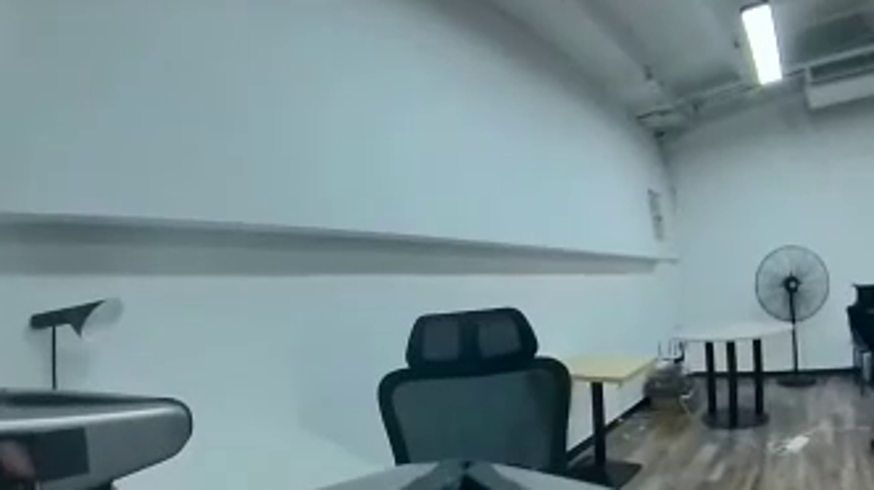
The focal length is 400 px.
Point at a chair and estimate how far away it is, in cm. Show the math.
Location: (477, 385)
Opposite edges: (380, 384), (569, 392)
Span in the image = √((569 − 380)² + (392 − 384)²) = 189 px
Real span ≈ 51.0 cm
Depth = focal length × real span ÷ span in the image = 400 × 51.0 ÷ 189 = 107.9 cm
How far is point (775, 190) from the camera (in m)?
3.485
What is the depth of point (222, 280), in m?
1.190
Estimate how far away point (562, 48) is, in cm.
278.2
